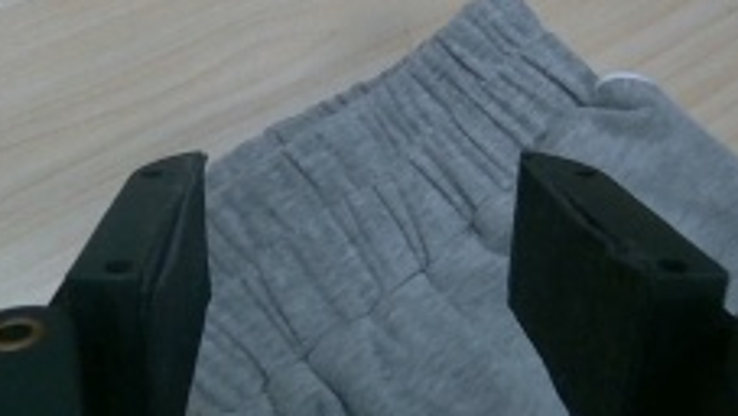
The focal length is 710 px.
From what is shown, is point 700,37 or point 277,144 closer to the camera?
point 277,144

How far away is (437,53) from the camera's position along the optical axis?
0.23 meters

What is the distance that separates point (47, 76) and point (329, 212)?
0.310ft

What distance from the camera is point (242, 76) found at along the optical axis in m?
0.22

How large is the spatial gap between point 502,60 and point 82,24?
0.14m

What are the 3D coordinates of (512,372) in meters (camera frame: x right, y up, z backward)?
(0.039, -0.046, -0.207)

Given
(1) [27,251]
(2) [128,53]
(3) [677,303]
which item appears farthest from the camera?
(2) [128,53]

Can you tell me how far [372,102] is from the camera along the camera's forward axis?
0.22 m

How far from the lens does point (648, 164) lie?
0.24 meters

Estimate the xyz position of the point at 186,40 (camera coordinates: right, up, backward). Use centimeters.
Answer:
(-5.8, 5.3, -21.7)

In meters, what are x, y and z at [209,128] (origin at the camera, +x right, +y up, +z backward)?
(-0.049, 0.024, -0.211)

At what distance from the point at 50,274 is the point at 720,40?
0.819ft

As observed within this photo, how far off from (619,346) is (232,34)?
17.4 cm

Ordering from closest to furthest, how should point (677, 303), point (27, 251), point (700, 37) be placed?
point (677, 303), point (27, 251), point (700, 37)

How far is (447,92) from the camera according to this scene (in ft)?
0.75

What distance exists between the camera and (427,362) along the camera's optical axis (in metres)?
0.20

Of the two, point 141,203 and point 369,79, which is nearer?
point 141,203

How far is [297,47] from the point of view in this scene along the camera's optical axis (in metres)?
0.23

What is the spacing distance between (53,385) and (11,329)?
0.037 feet

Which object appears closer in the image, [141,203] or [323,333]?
[141,203]

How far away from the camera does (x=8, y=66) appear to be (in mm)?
200

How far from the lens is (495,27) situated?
0.782ft
